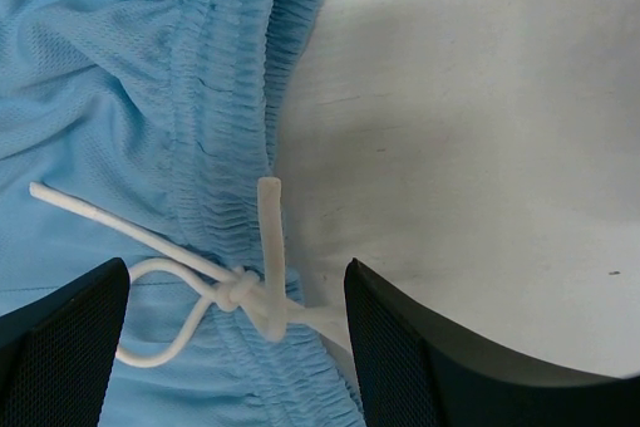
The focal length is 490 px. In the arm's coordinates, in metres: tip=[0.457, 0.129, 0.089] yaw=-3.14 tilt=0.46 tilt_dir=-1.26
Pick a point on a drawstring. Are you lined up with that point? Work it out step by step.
Drawstring: at (242, 289)
Spot straight below the gripper: (256, 208)
Offset right in the image ≈ -0.005 m
Offset up in the image ≈ -0.037 m
Image right, in the arm's axes = (cos(yaw), sin(yaw)) = (cos(-3.14), sin(-3.14)) = (-1.000, -0.002)
Image up, in the arm's axes = (-sin(yaw), cos(yaw)) = (0.002, -1.000)
Move = offset right × image right + offset up × image up = -0.005 × (-1.000, -0.002) + (-0.037) × (0.002, -1.000) = (0.005, 0.037) m
New position = tip + move = (0.457, 0.129) + (0.005, 0.037) = (0.462, 0.166) m
Length of the move = √(0.005² + 0.037²) = 0.037 m
Lined up (within 0.02 m)? 0.037 ≥ 0.02, so no
